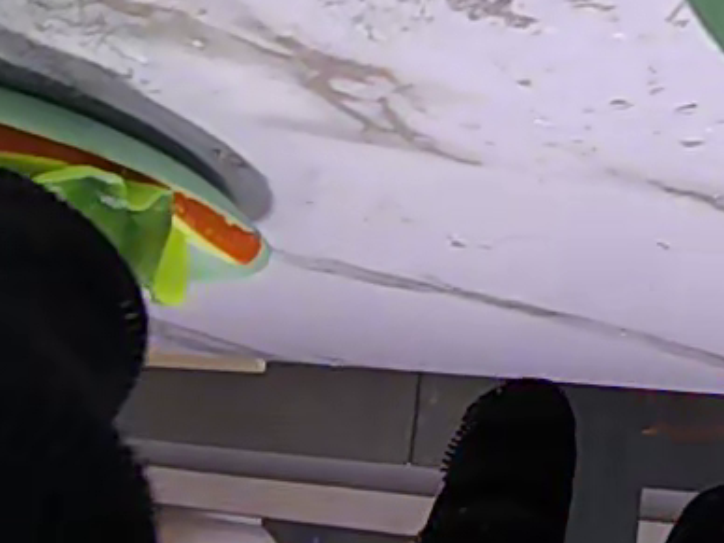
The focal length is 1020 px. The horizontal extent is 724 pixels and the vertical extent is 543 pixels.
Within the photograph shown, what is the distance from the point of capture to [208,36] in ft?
0.898

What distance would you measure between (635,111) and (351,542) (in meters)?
0.519

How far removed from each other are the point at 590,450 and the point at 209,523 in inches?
11.60

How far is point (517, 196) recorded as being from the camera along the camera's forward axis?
32.6 cm

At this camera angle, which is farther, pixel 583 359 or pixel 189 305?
pixel 189 305

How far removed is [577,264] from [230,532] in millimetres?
456

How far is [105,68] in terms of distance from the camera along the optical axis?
31.2cm

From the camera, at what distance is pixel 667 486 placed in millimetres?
575

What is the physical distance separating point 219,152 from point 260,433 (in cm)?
44.6

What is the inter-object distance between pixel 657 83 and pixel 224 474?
609 mm

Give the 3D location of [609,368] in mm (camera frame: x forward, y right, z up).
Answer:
(556, 136, -54)

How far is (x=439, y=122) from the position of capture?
286 mm

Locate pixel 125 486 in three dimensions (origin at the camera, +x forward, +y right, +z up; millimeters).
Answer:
(72, -14, -14)

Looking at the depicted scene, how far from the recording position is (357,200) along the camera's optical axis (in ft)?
1.219

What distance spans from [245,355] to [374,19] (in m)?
0.578

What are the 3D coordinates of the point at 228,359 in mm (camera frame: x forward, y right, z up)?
(811, -91, -65)

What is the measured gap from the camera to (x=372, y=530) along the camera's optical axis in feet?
2.306

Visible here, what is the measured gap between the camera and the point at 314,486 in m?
0.738

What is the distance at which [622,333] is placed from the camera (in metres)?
0.463
